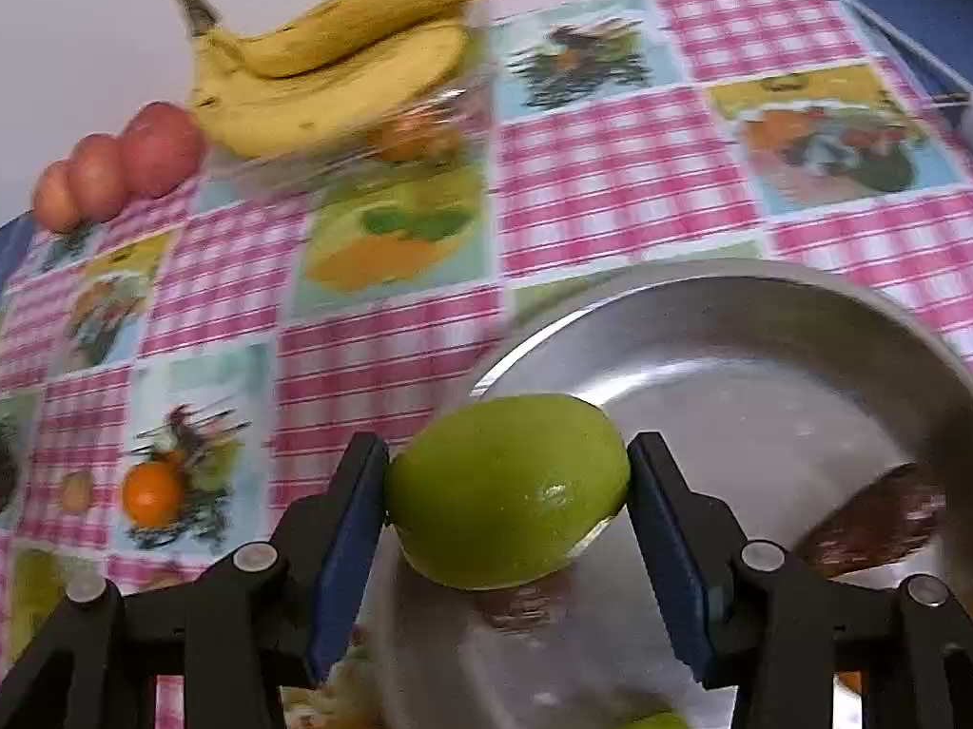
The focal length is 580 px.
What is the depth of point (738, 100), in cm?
30.0
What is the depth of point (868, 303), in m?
0.18
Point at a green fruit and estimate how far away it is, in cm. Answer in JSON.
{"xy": [509, 489], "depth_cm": 10.2}
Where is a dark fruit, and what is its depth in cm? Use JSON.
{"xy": [875, 527], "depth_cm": 15.3}
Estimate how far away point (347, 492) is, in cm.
9.7
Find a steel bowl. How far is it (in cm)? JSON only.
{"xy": [970, 394], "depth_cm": 15.4}
